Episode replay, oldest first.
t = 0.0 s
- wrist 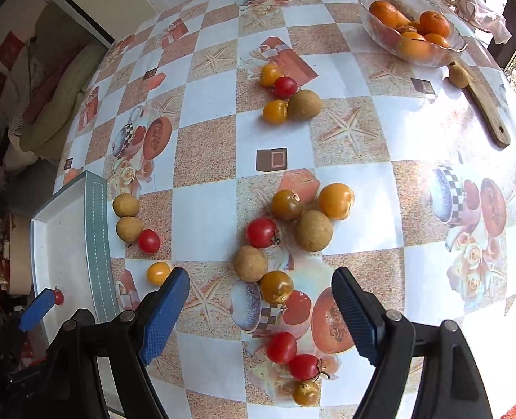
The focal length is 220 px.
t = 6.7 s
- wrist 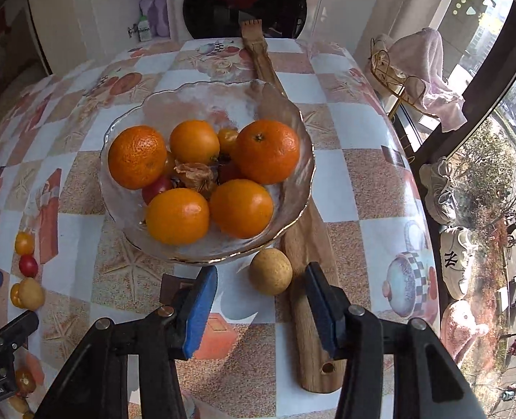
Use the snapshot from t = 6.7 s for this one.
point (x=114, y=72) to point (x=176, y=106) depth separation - 0.089 m
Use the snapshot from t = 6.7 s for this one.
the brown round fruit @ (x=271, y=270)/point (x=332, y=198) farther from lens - Point (x=332, y=198)
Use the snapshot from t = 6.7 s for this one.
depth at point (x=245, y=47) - 0.262 m
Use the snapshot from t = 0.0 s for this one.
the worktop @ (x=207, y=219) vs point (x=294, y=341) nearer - Point (x=294, y=341)
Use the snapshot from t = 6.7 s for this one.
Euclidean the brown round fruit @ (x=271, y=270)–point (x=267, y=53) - 0.284 m
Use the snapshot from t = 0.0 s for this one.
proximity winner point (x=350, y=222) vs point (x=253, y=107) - Point (x=350, y=222)
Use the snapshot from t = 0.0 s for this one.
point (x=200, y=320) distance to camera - 0.165 m
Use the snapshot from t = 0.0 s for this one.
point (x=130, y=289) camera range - 0.190 m
